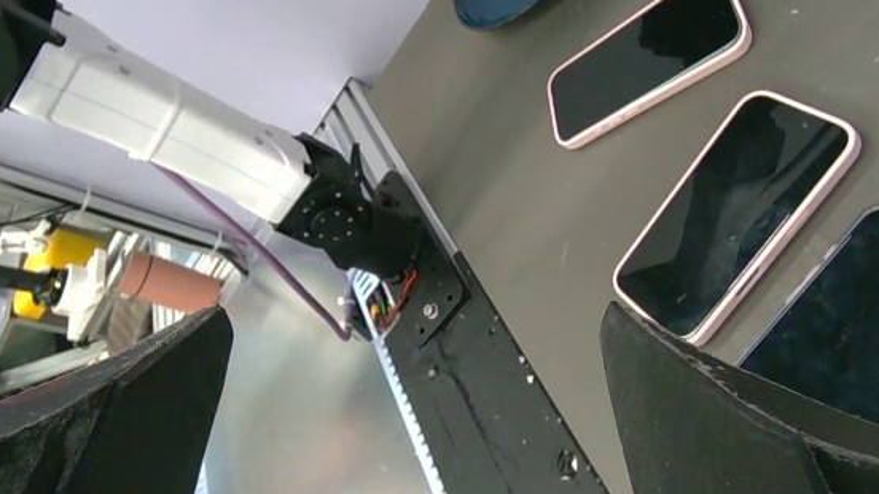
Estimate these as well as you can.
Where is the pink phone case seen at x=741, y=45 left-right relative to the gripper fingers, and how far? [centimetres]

right by 20.0

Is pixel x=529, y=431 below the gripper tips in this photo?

yes

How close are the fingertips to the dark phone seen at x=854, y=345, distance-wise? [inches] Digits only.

10.2

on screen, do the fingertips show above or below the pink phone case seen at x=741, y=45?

below

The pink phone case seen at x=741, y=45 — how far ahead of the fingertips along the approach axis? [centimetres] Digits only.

26.2

